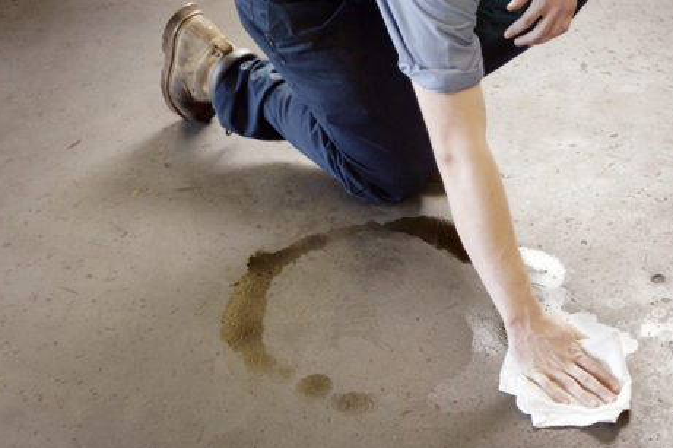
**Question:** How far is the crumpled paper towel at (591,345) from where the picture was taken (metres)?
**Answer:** 1.51 m

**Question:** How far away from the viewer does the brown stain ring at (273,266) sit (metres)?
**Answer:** 1.67 m

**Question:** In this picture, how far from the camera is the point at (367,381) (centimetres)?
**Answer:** 150 cm

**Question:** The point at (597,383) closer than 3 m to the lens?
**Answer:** Yes

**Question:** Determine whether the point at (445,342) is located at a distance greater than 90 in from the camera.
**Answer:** No

